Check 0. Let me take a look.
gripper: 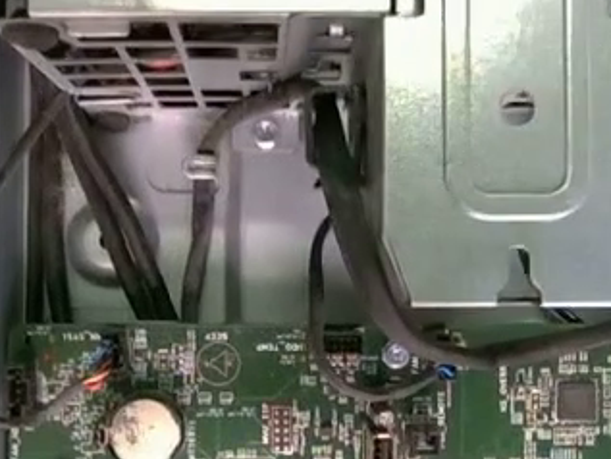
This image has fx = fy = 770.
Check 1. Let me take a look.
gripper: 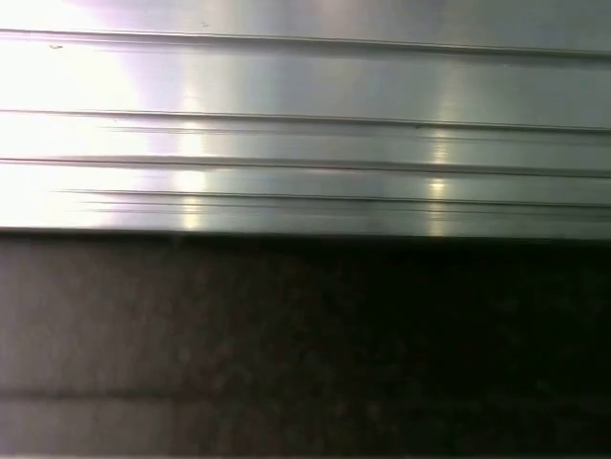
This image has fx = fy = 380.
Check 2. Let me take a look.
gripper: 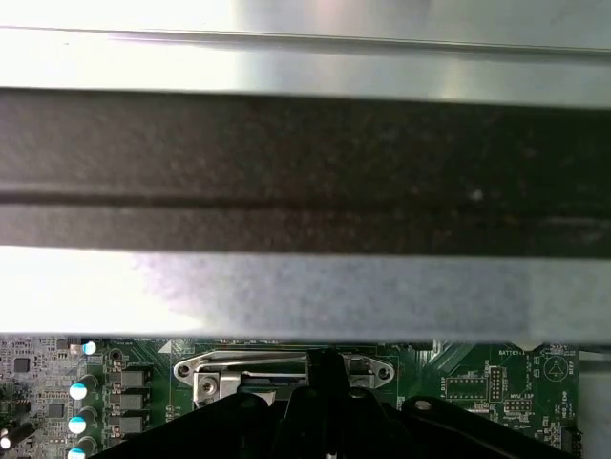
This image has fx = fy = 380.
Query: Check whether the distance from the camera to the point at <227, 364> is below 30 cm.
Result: yes
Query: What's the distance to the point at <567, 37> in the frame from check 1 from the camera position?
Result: 18.5 cm
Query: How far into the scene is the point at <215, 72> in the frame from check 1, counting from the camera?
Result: 18.6 cm
